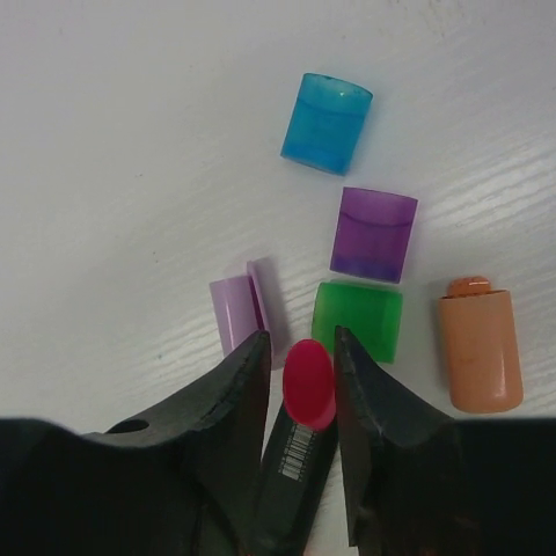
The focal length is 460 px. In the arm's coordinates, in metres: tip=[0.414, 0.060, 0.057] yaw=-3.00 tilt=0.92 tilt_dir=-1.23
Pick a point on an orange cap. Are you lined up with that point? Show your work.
Orange cap: pixel (475, 312)
Where the gripper would land if lowered vertically: (301, 340)
Offset right in the image ≈ 0.055 m
Offset up in the image ≈ 0.008 m
Image right, in the arm's axes = (cos(yaw), sin(yaw)) = (cos(-3.00), sin(-3.00)) = (-0.990, -0.141)
Image up, in the arm's axes = (-sin(yaw), cos(yaw)) = (0.141, -0.990)
Move = offset right × image right + offset up × image up = 0.055 × (-0.990, -0.141) + 0.008 × (0.141, -0.990) = (-0.053, -0.016) m
Target = tip + move = (0.414, 0.060) + (-0.053, -0.016) = (0.361, 0.044) m
Distance to move = √((-0.053)² + (-0.016)²) = 0.055 m
Lined up (within 0.02 m)? 0.055 ≥ 0.02, so no
